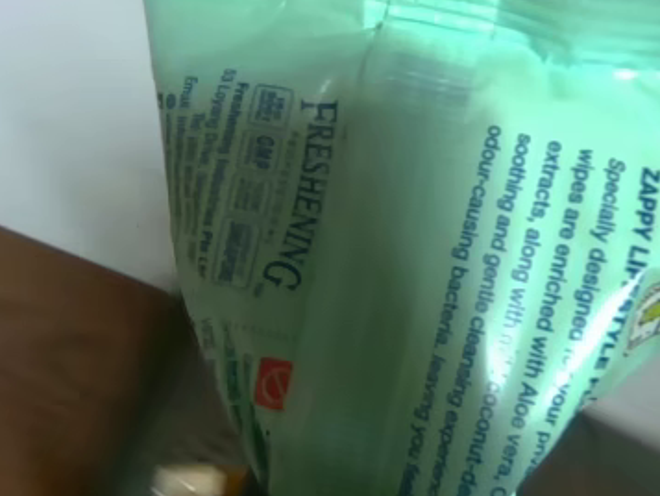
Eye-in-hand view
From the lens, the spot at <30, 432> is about 0.467 meters away.
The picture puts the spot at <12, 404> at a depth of 0.473 meters.
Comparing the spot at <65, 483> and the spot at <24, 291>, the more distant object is the spot at <24, 291>.
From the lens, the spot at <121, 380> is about 0.530 meters away.
